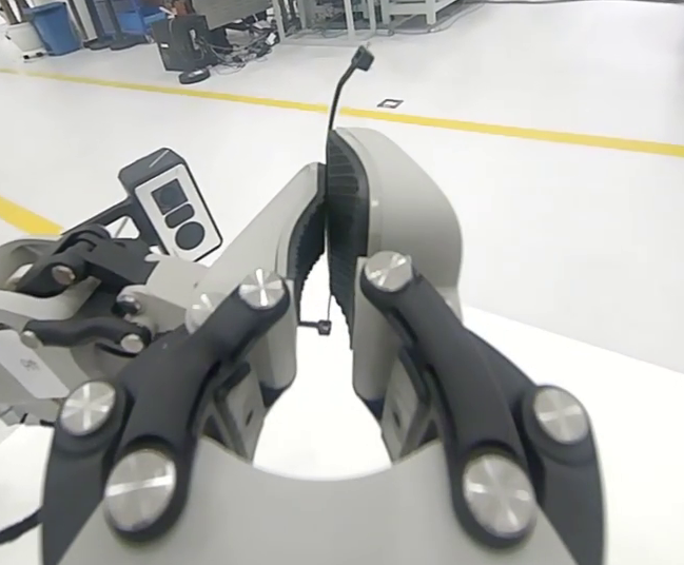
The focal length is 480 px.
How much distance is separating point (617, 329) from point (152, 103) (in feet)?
9.906

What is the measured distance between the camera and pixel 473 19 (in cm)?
348.4

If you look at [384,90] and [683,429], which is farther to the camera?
[384,90]

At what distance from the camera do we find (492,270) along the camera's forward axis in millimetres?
1535

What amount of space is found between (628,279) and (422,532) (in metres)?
1.589

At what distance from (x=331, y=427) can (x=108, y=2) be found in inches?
206.51

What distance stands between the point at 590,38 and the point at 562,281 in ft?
7.443

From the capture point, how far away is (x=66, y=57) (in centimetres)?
437.2

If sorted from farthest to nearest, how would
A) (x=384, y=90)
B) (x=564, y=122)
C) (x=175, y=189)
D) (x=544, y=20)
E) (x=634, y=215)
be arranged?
(x=544, y=20) > (x=384, y=90) > (x=564, y=122) > (x=634, y=215) > (x=175, y=189)

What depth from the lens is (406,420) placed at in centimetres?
9.2

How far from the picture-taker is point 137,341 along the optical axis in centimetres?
17.3

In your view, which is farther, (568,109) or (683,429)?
(568,109)

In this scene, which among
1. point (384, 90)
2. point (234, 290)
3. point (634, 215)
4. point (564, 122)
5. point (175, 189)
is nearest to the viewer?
point (234, 290)

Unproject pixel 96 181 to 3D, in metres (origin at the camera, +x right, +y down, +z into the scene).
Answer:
(-1.271, -0.526, 2.314)

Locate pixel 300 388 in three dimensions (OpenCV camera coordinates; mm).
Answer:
(-40, 89, 475)

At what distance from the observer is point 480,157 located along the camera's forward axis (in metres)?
1.994

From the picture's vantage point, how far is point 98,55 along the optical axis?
169.24 inches

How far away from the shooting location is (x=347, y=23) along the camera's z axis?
11.928ft

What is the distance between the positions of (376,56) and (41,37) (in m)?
3.749

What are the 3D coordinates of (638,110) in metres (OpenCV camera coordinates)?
(1.365, -0.801, 2.072)

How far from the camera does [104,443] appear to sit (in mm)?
72

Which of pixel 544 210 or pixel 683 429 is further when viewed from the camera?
pixel 544 210

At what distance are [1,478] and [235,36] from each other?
396.3 cm
